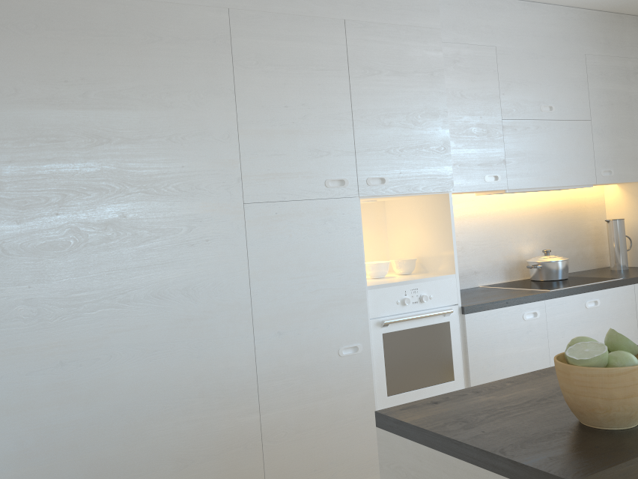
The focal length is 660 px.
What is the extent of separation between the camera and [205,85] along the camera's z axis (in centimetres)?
277

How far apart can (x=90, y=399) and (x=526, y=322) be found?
2336 mm

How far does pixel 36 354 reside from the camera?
7.92 ft

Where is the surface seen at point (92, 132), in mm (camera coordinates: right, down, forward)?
(-878, -415, 2527)

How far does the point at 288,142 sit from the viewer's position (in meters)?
2.97

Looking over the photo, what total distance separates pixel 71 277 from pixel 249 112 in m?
1.02

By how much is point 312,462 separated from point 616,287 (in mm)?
2258

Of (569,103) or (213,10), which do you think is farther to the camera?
(569,103)

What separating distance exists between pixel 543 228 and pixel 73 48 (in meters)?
3.36

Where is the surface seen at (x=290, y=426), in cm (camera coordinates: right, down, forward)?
(-13, 82, 295)

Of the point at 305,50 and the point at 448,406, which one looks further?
the point at 305,50

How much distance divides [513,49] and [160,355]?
9.07ft

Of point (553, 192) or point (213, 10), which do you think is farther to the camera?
point (553, 192)

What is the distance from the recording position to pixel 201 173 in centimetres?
275

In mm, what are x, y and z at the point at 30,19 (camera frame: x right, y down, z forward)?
(-1080, -821, 2415)

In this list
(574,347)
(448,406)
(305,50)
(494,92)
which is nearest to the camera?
(574,347)

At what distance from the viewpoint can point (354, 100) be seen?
3.15m

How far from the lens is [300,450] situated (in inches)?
117

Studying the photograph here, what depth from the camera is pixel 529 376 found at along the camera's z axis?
6.41 feet

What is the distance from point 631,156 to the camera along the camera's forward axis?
454 cm

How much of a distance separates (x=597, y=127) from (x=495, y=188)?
103 cm

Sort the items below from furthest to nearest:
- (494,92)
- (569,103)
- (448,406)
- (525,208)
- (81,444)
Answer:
(525,208), (569,103), (494,92), (81,444), (448,406)

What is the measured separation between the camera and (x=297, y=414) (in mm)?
2964
